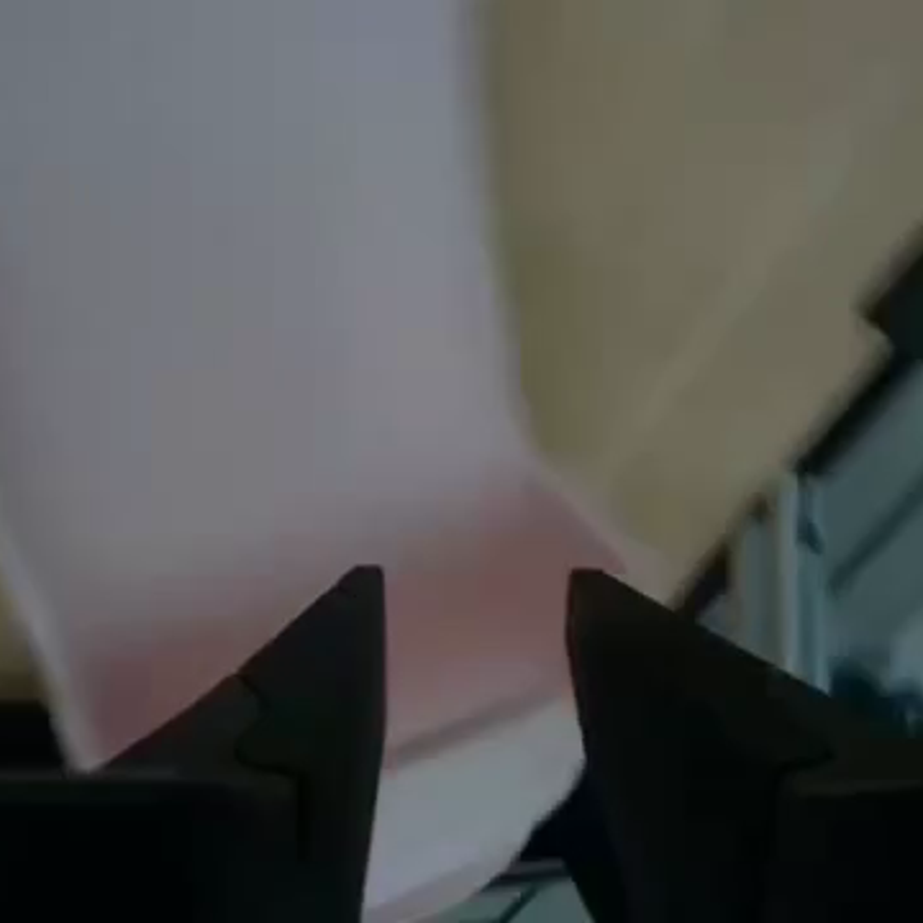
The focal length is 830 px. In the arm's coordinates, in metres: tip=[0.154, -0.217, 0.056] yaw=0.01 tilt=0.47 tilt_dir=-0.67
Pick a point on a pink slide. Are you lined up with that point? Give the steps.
Pink slide: at (155, 183)
Going straight down, the gripper lands at: (326, 376)
Gap right in the picture ≈ -0.025 m
Gap up in the picture ≈ 0.040 m
Picture right, in the arm's axes = (cos(yaw), sin(yaw)) = (cos(0.01), sin(0.01)) = (1.000, 0.010)
Picture up, in the arm's axes = (-sin(yaw), cos(yaw)) = (-0.010, 1.000)
Move = gap right × picture right + gap up × picture up = -0.025 × (1.000, 0.010) + 0.040 × (-0.010, 1.000) = (-0.025, 0.040) m
Target = tip + move = (0.154, -0.217) + (-0.025, 0.040) = (0.129, -0.177) m
Distance to move = √((-0.025)² + 0.040²) = 0.047 m
Lined up (within 0.02 m)? 0.047 ≥ 0.02, so no
